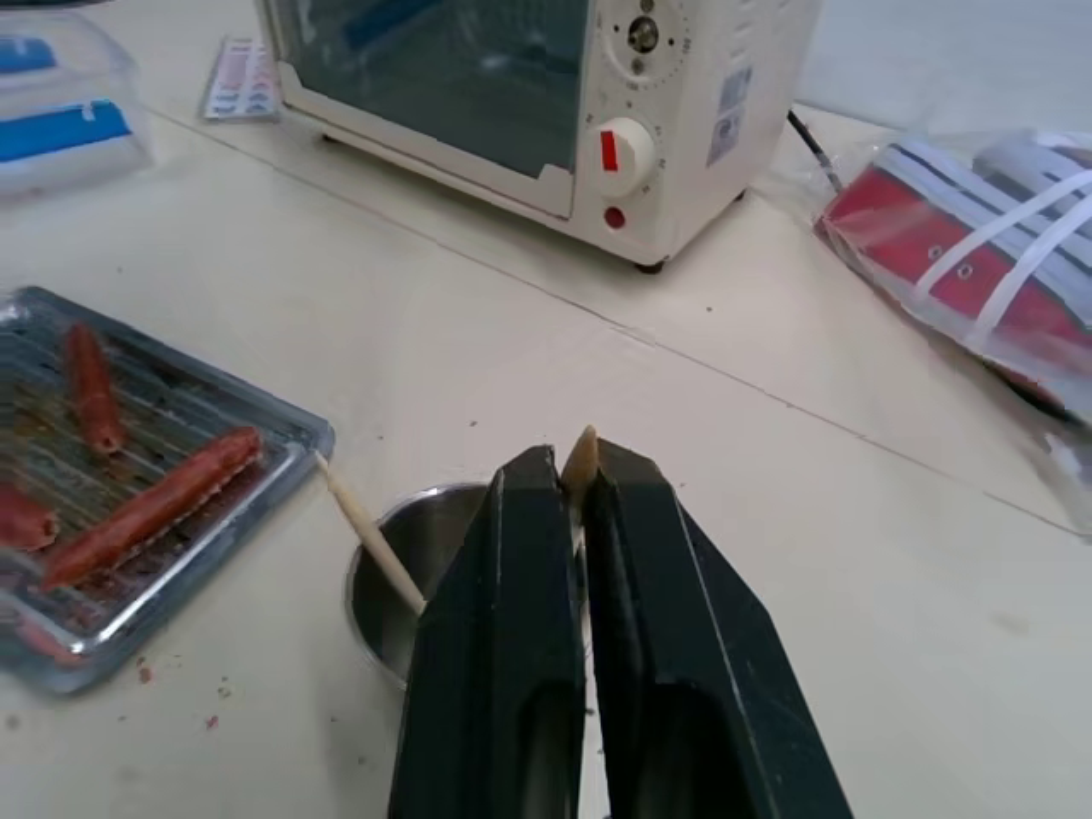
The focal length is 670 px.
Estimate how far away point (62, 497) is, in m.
0.267
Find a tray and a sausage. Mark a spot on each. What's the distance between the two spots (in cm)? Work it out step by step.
Tray: pixel (65, 638), depth ≈ 22.8 cm
Sausage: pixel (149, 512), depth ≈ 25.5 cm
Offset in the image plane ≈ 4.2 cm
Depth offset = 25.5 - 22.8 = 2.7 cm
Distance = √(offset in the image plane² + depth offset²) = √(4.2² + 2.7²) = 5.0 cm
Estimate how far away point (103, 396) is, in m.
0.292
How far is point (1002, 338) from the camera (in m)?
0.345
